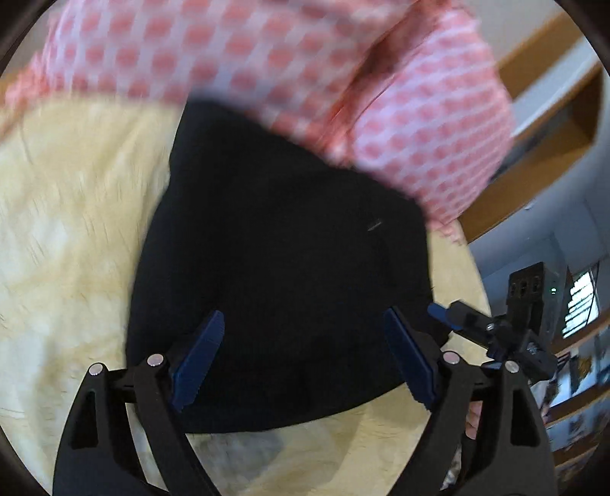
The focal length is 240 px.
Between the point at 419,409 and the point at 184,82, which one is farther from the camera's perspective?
the point at 419,409

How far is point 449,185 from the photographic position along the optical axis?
1.214ft

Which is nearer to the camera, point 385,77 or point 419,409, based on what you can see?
point 419,409

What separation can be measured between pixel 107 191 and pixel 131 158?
0.126 feet

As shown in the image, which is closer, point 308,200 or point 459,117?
point 308,200

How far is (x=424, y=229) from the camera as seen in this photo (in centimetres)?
29.2

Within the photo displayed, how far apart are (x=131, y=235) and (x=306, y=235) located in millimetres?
124

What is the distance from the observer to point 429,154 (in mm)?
321

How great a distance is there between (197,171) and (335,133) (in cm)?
21.7

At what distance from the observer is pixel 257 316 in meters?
0.125

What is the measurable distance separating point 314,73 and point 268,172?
0.151 m

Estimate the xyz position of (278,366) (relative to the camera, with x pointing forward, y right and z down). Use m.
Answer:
(0.122, -0.015, 0.067)

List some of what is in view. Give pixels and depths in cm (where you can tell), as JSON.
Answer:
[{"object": "yellow bed", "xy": [69, 229]}, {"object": "black pants", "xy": [282, 267], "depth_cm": 15.0}]

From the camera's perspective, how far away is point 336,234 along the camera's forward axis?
194mm

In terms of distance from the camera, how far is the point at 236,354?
11.1 centimetres

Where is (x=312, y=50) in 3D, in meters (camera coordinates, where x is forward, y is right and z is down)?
(0.188, 0.007, -0.217)

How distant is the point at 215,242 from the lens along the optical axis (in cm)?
12.4

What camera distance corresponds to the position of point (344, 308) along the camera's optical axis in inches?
6.49
